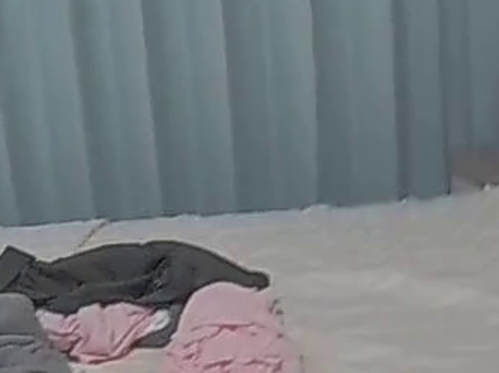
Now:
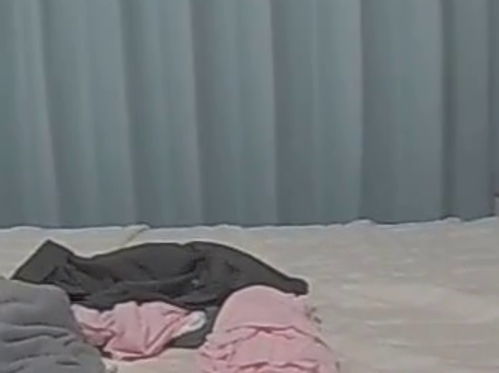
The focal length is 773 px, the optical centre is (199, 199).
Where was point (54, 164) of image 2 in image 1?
[10, 158]
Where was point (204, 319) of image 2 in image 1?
[168, 318]
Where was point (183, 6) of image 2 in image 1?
out of view
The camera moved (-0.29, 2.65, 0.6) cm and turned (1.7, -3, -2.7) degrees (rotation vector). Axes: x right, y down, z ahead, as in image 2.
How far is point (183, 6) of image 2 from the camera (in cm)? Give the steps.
Same point in image 1: out of view, so can't triangulate
Estimated depth: about 183.0 cm
